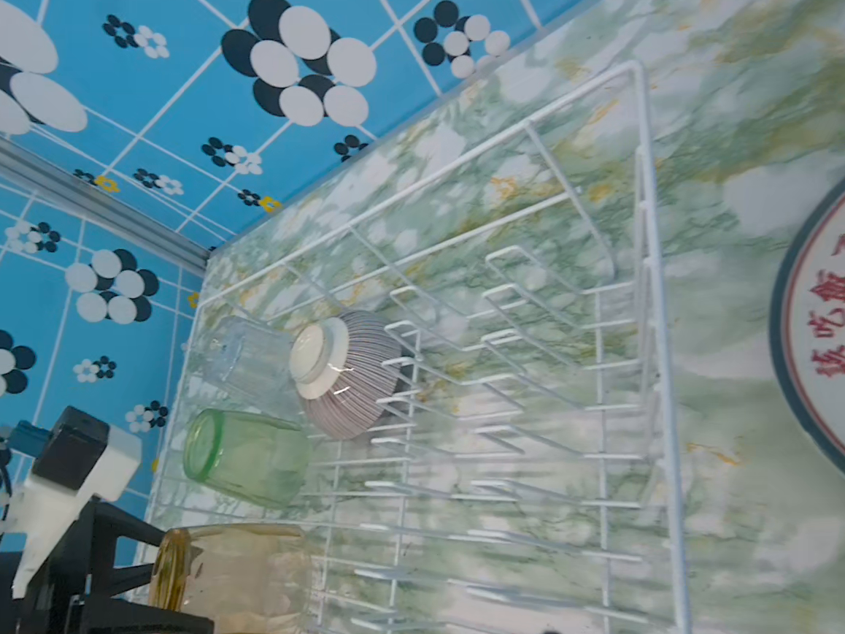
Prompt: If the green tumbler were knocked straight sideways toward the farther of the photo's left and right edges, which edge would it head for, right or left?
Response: right

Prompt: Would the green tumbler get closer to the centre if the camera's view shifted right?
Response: no

